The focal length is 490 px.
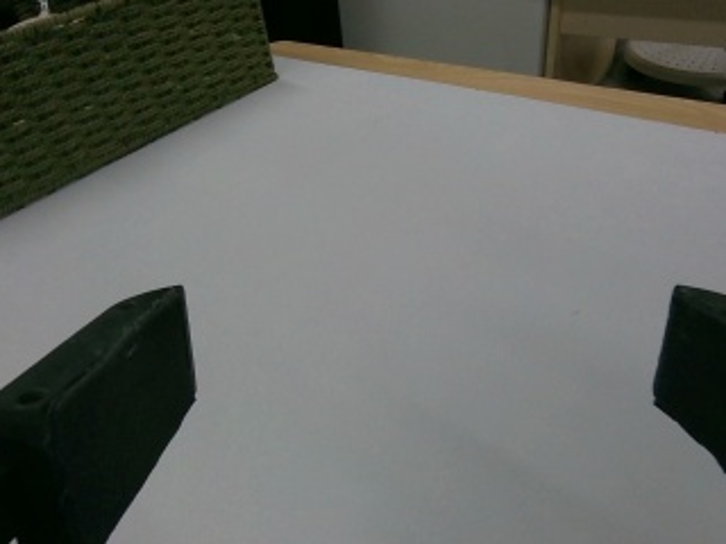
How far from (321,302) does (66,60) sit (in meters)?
0.307

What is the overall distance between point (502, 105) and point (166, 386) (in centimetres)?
41.7

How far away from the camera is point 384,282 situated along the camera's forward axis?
286 millimetres

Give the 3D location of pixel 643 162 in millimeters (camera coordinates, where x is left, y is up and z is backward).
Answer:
(-196, 77, -336)

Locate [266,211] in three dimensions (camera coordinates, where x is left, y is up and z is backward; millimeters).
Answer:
(69, 44, -360)

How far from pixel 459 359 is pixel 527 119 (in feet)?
0.845

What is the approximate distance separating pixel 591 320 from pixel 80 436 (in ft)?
0.765

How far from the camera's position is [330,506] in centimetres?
19.4

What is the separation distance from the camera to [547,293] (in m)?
0.261

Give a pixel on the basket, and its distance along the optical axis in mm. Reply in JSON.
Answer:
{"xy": [69, 103], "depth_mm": 410}

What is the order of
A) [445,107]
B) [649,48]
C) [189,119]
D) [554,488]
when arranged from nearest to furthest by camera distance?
[554,488], [445,107], [189,119], [649,48]

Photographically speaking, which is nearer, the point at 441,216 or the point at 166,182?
the point at 441,216

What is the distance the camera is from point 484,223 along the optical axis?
0.312m

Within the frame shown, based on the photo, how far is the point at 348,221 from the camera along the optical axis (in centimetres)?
33.7

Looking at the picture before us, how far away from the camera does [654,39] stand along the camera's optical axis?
124.8 centimetres

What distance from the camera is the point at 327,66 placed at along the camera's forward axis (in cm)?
57.0

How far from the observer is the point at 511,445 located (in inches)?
7.92

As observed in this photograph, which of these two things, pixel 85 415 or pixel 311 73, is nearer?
pixel 85 415
